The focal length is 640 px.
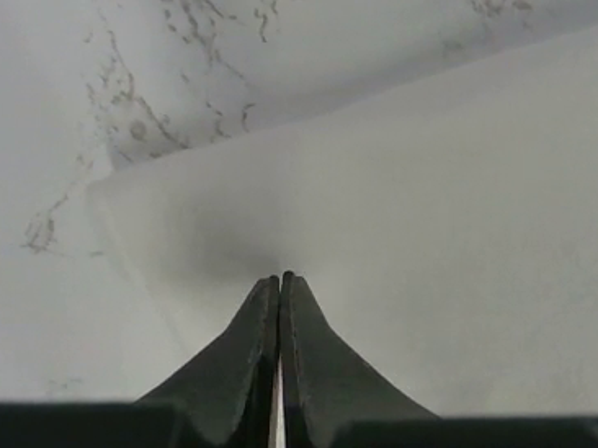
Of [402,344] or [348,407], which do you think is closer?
[348,407]

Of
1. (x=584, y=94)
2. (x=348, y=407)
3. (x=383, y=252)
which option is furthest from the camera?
(x=383, y=252)

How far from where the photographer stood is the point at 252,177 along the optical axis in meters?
0.159

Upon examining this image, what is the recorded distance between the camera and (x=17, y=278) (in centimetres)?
17.9

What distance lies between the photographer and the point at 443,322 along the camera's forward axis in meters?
0.167

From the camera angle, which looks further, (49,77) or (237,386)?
(49,77)

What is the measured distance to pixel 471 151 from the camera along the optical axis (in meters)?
0.150

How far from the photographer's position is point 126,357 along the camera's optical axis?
18.5 cm

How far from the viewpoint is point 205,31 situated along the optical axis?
147 millimetres

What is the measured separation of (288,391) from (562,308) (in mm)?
100

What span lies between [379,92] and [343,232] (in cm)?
3.6

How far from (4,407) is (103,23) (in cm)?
13.2

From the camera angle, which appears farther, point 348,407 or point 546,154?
point 546,154

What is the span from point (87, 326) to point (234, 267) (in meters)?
0.049

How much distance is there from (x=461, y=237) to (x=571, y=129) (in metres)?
0.035

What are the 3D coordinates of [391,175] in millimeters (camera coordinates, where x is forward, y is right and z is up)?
(154, 22, 12)

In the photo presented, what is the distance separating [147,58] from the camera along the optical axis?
0.495 ft

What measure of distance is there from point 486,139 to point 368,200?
3.1 cm

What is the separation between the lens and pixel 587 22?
0.136 meters

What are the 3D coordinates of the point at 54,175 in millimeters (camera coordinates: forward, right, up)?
(166, -64, 13)

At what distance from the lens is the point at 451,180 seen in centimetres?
15.3

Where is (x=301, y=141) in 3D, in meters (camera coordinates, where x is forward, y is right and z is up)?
(0.154, 0.001, 0.020)

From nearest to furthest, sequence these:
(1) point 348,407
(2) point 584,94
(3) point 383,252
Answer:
(1) point 348,407, (2) point 584,94, (3) point 383,252
